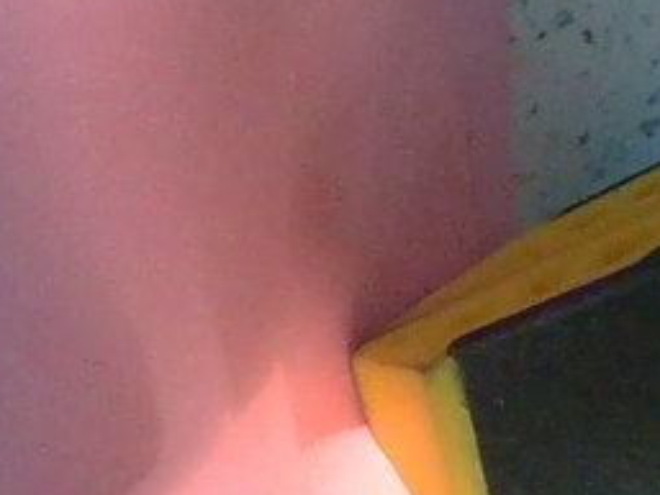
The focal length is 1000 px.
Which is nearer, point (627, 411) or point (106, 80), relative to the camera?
point (627, 411)

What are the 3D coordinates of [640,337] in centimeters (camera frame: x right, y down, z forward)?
(3.2, 0.9, 10.0)

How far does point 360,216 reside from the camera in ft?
0.486

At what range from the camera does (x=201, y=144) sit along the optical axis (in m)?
0.136

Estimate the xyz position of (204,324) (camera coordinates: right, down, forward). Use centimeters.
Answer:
(-1.7, 1.1, 14.0)

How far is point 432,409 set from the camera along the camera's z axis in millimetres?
118

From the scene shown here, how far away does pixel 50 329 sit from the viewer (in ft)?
0.429

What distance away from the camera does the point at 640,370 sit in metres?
0.101

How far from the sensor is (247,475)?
0.146 meters

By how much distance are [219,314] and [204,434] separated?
1.7 centimetres

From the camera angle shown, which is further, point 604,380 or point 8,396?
point 8,396

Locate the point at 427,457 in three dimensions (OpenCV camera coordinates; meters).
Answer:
(0.013, 0.027, 0.126)

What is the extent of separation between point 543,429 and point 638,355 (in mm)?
16

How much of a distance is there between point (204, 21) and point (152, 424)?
5.4 cm

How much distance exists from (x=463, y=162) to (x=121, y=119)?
0.053 metres

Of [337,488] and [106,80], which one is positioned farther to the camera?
[337,488]

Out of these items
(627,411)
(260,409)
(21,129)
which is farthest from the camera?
(260,409)

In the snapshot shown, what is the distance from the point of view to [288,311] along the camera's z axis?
5.71 inches

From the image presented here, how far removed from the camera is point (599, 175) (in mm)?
168

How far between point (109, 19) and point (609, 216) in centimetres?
6.8

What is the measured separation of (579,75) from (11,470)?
104 millimetres

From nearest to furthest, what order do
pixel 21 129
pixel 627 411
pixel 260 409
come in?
pixel 627 411 < pixel 21 129 < pixel 260 409

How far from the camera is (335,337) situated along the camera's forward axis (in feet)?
0.489
